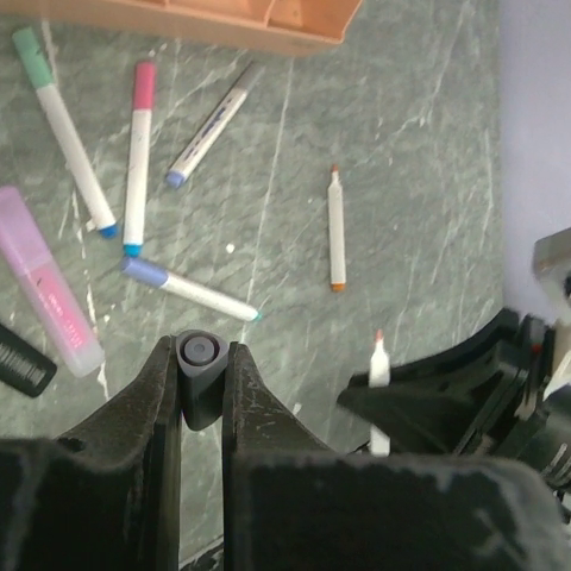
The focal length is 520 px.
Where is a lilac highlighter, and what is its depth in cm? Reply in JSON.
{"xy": [4, 208], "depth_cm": 26.8}
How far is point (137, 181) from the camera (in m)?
0.328
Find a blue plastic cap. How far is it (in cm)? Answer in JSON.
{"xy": [146, 273], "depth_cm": 33.5}
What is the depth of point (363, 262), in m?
0.501
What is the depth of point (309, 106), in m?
0.437
